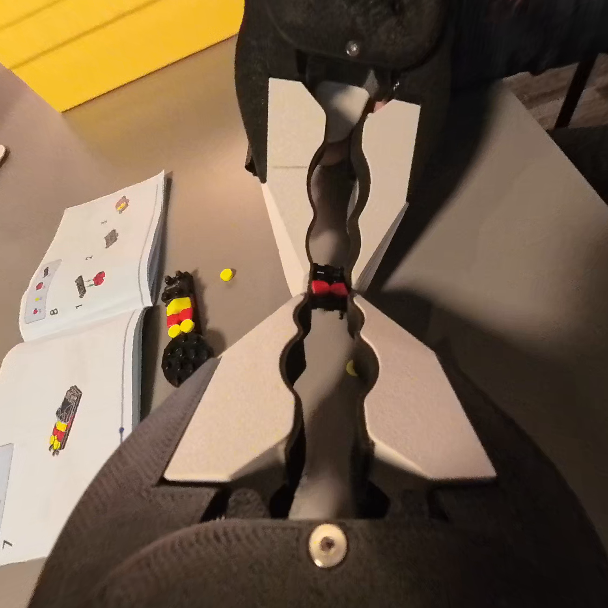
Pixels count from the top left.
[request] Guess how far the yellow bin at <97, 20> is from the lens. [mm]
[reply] 363 mm.
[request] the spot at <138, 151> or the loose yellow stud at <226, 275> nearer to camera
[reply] The loose yellow stud at <226, 275>.
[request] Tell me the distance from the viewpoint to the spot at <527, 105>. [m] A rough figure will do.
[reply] 1.12 m.
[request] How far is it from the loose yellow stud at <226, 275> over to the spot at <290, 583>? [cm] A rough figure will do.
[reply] 19 cm.
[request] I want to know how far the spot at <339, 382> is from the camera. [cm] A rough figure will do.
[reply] 16 cm.
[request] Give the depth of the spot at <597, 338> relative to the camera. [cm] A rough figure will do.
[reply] 13 cm.
